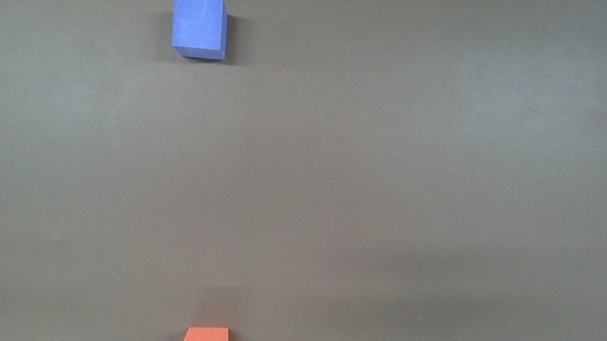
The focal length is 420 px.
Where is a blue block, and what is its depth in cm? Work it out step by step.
Pixel: (200, 17)
Endpoints: (173, 25), (226, 29)
Apparent size = sqrt((226 - 173)^2 + (29 - 25)^2) = 53 px
Physical size: about 6.4 cm
Depth = focal length * physical size / apparent size = 420 * 6.4 / 53 = 50.7 cm
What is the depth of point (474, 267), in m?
0.624
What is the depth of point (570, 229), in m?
0.614
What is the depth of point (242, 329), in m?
0.641
